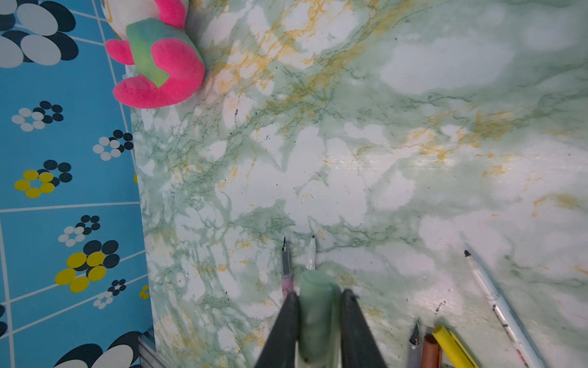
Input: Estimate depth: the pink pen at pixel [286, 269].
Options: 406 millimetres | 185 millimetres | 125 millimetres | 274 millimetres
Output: 274 millimetres
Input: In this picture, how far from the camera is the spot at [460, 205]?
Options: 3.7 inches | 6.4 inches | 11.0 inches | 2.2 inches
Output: 6.4 inches
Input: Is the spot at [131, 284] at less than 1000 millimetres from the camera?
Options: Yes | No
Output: Yes
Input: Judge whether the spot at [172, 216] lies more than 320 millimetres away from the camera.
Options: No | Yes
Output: Yes
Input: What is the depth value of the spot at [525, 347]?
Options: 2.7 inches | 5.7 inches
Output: 5.7 inches
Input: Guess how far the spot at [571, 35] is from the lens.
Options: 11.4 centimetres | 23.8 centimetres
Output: 11.4 centimetres
